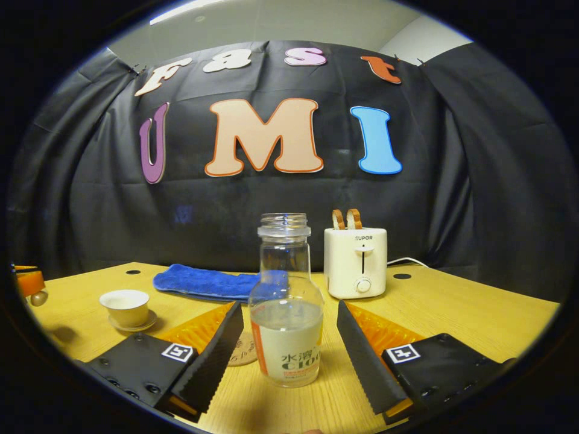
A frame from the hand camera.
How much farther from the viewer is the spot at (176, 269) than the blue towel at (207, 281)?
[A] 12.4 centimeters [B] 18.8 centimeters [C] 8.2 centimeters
[C]
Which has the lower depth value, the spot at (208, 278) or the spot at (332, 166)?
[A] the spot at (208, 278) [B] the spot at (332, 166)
[A]
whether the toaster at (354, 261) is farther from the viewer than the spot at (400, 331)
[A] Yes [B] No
[A]
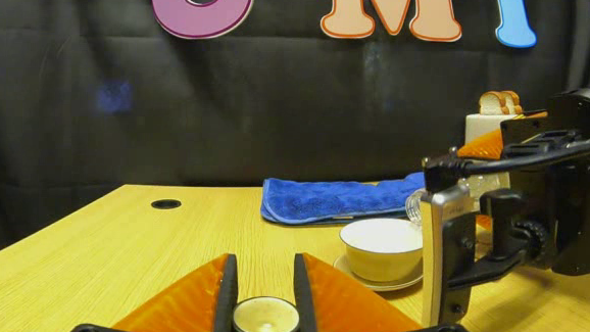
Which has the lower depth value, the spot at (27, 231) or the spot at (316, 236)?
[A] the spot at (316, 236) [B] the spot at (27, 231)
[A]
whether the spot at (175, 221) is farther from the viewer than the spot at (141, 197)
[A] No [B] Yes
[A]
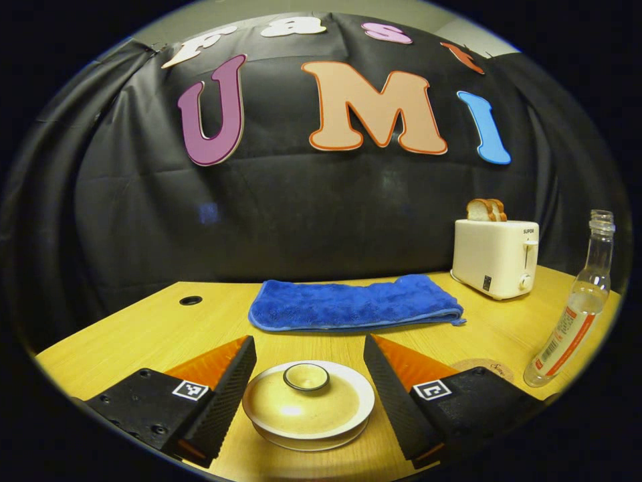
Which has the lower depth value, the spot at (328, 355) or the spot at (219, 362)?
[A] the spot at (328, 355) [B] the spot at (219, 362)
[B]
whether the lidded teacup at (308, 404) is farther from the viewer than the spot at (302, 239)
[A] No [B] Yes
[A]
